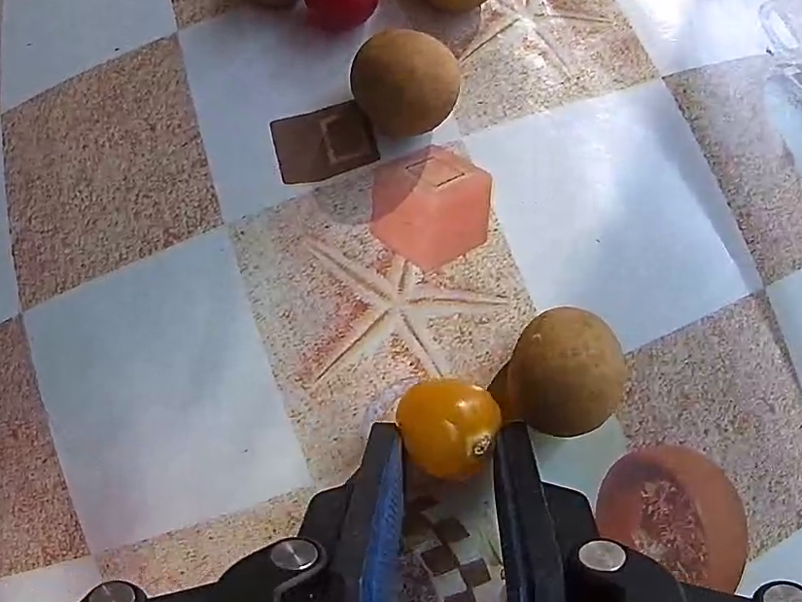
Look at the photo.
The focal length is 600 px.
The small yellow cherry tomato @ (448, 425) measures 20 mm across.
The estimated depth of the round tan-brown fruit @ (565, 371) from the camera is 118 mm.
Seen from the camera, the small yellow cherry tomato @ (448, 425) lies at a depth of 112 mm.
